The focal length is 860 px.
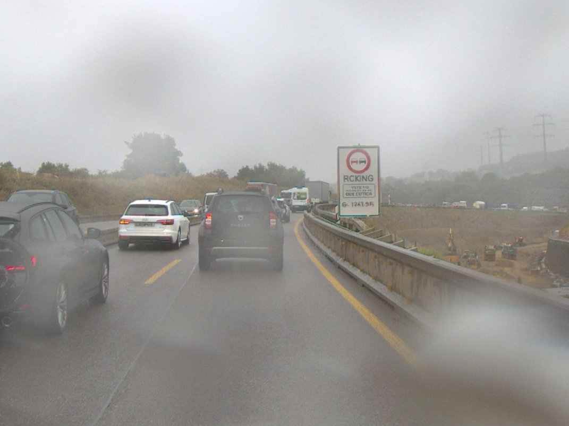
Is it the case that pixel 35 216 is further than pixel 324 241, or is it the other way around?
pixel 324 241

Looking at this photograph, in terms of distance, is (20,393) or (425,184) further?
(425,184)

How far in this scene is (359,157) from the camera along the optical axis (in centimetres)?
2539

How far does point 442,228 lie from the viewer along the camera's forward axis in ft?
82.6

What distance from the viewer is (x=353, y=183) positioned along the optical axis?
25.4 m

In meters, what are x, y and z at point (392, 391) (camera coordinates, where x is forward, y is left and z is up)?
(24.80, -3.08, -4.87)

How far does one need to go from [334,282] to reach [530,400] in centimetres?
1889

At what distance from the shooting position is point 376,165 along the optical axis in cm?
2538

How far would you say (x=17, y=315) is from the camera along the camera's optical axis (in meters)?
8.19

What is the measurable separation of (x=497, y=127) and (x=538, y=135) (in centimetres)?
116

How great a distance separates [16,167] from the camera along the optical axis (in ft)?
25.9

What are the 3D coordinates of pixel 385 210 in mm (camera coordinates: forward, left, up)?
(25379, -2983, 82)

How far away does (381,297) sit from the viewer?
25192mm

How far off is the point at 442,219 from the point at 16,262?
18651 mm

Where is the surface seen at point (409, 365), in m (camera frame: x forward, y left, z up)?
(24.83, -3.57, -4.18)

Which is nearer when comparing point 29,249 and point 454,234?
point 29,249

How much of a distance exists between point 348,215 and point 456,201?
3.14m

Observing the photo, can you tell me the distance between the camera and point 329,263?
25.4 metres

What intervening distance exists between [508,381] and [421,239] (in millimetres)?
18518

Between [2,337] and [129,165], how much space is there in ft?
54.3

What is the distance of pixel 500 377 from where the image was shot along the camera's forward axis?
23.1 feet
